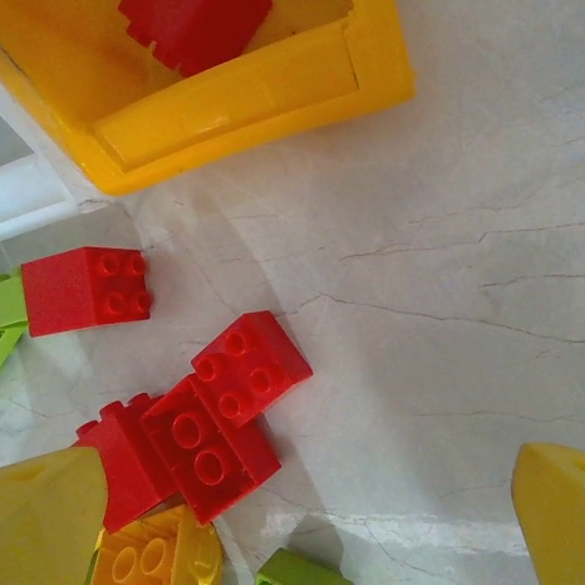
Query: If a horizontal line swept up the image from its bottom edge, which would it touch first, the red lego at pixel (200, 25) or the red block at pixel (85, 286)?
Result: The red block.
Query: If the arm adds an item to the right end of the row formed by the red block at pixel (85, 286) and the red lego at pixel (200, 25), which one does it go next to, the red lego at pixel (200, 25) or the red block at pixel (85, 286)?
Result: The red lego.
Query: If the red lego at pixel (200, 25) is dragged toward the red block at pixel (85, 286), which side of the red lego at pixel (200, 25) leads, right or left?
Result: Left.
